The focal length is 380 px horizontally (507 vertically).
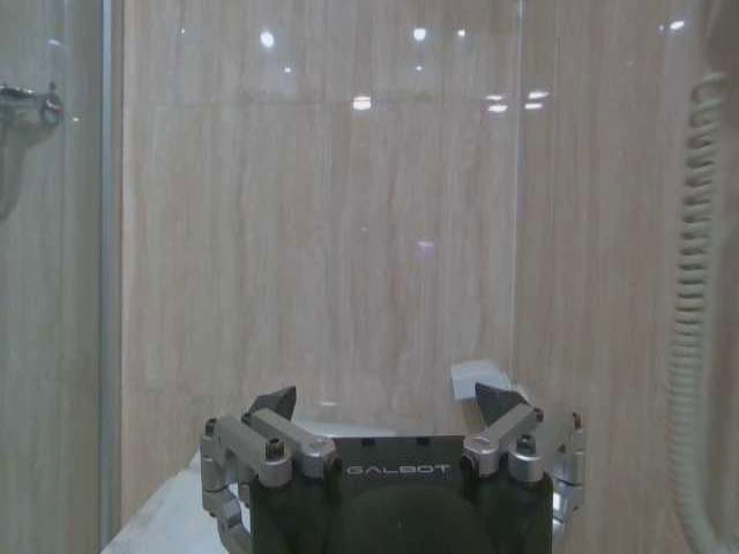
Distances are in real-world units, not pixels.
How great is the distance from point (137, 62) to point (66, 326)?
23.02 inches

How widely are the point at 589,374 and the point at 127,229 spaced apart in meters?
1.147

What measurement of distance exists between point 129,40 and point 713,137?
4.305 feet

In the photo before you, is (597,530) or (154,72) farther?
(154,72)

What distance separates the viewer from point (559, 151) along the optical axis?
649 mm

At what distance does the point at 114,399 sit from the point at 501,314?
107.3cm

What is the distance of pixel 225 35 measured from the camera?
1.014 meters

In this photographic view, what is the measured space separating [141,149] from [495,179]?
0.968m

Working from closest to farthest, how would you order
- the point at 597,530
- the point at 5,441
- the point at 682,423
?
the point at 682,423 < the point at 597,530 < the point at 5,441

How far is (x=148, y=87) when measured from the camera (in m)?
1.053

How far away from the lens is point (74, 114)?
100.7 centimetres

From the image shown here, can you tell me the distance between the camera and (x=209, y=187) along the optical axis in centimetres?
101.2

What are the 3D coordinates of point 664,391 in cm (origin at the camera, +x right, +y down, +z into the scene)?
(28.0, 8.1, 35.5)

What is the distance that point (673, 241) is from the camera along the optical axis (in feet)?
1.143

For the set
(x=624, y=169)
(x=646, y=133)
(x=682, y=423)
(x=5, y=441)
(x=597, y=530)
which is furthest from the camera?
(x=5, y=441)

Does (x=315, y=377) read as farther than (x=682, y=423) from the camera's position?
Yes

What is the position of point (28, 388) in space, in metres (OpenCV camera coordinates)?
(-0.978, 0.232, 1.051)

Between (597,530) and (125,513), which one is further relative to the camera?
(125,513)

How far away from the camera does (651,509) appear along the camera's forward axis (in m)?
0.368

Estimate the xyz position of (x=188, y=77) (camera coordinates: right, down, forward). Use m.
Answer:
(-0.510, -0.420, 1.032)

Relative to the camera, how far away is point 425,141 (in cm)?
93.4

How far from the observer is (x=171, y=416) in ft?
3.388

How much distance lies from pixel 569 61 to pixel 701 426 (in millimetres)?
482
